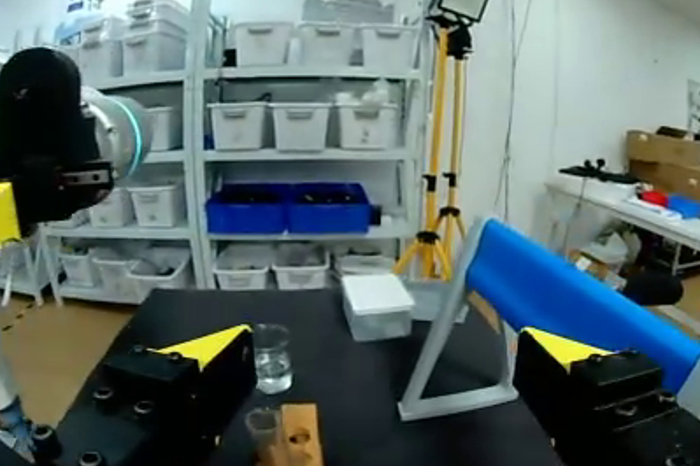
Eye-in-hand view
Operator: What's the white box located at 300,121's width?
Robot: 25.4 cm
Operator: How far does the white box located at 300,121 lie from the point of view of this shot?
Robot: 168.1 cm
